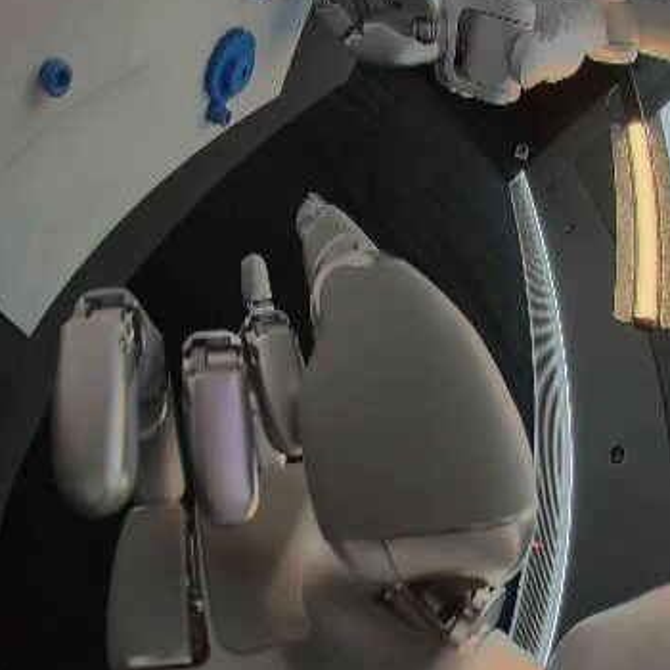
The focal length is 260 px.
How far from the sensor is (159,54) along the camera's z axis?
0.349ft

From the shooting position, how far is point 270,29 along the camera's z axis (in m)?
0.192

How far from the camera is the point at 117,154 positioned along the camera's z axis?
0.421 feet

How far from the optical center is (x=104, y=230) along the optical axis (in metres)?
0.157

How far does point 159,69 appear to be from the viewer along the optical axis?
116mm

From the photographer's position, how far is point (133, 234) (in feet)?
0.685
